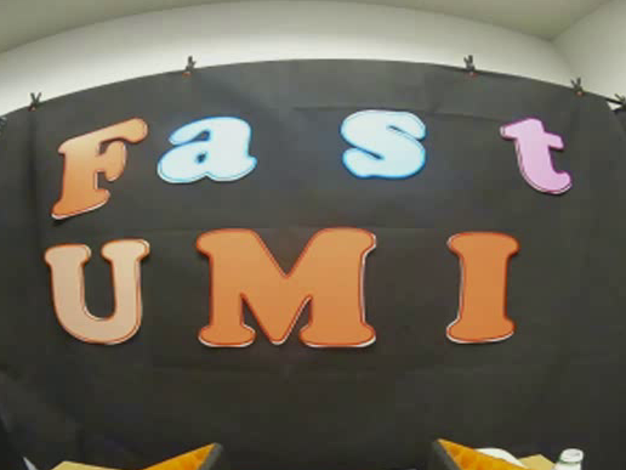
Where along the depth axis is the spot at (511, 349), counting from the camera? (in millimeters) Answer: 750 millimetres
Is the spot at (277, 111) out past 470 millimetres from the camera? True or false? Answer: true
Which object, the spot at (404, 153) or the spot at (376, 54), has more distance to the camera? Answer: the spot at (376, 54)
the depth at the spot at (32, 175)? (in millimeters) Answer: 868 millimetres
